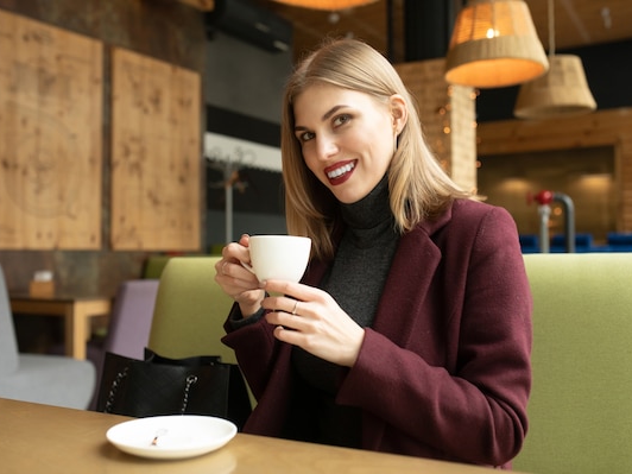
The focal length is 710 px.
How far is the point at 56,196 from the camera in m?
5.12

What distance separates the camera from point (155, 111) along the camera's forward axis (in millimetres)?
6020

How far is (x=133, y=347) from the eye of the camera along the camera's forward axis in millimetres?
3982

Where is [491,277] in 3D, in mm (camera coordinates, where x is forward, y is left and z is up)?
(1234, -301, -69)

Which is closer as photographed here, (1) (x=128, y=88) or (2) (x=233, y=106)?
(1) (x=128, y=88)

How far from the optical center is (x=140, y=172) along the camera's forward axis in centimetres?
587

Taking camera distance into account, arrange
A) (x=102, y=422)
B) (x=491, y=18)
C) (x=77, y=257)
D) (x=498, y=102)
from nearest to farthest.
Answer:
(x=102, y=422) < (x=491, y=18) < (x=77, y=257) < (x=498, y=102)

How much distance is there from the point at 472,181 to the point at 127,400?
19.5ft

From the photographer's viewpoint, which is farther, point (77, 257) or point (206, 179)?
point (206, 179)

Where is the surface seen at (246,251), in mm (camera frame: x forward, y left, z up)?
(1198, 117, -24)

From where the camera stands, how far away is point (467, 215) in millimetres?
1357

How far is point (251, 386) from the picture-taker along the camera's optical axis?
1505 millimetres

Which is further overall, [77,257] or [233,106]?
[233,106]

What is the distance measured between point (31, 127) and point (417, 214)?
4219mm

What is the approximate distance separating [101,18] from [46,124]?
42.8 inches

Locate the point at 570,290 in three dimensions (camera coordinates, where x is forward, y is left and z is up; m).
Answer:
(1.46, -0.52, -0.11)

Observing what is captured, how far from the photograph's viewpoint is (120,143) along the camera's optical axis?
5.67 meters

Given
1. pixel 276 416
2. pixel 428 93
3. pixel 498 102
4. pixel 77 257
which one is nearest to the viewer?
pixel 276 416

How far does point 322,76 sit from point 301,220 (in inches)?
15.0

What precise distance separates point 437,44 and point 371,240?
17.3ft

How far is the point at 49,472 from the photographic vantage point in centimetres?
75

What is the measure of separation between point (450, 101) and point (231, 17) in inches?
84.1

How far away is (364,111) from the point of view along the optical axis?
1361mm
